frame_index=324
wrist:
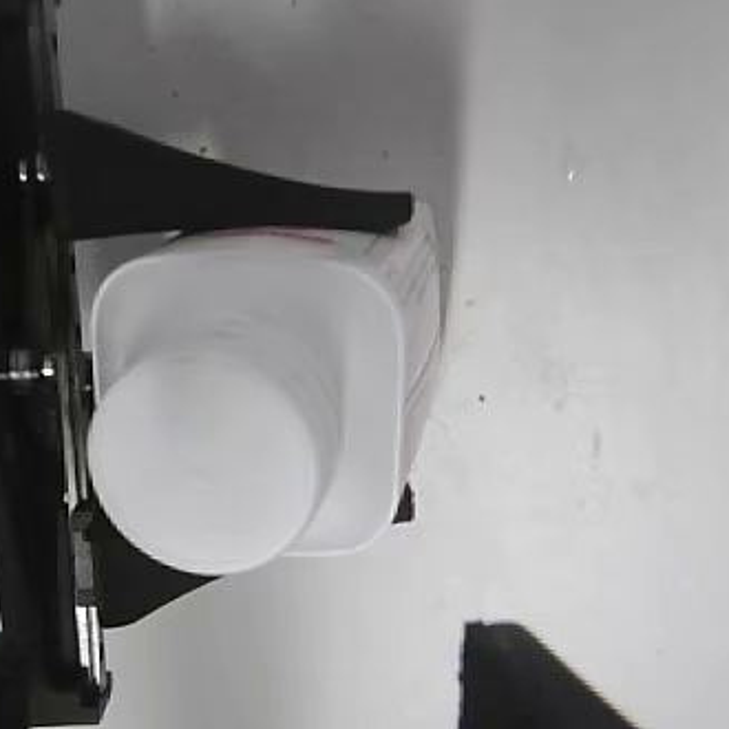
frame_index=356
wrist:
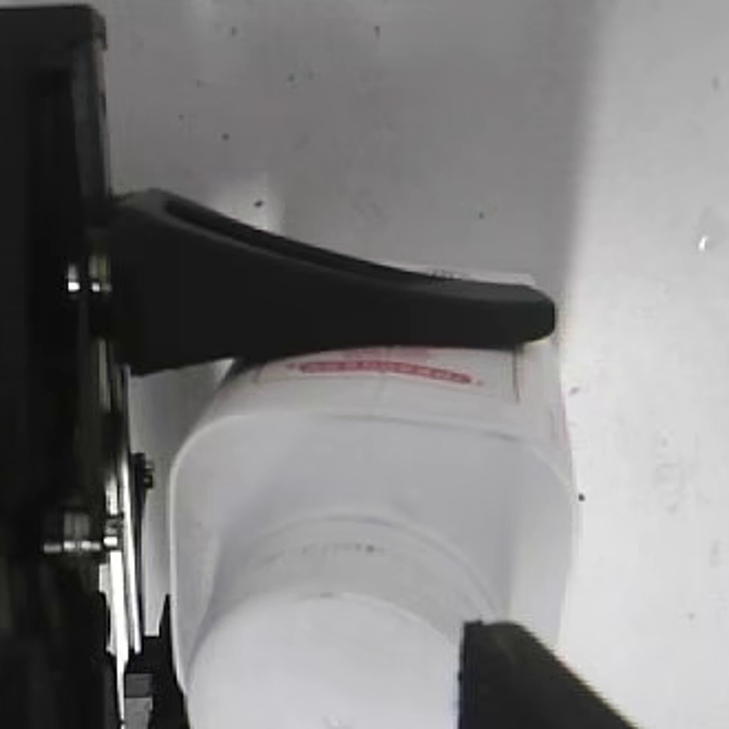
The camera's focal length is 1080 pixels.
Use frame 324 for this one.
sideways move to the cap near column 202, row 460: Left 6 mm
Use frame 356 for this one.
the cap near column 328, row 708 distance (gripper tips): 11 mm
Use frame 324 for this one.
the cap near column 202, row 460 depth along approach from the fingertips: 54 mm
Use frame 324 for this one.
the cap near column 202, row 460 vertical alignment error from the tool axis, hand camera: Up 7 mm
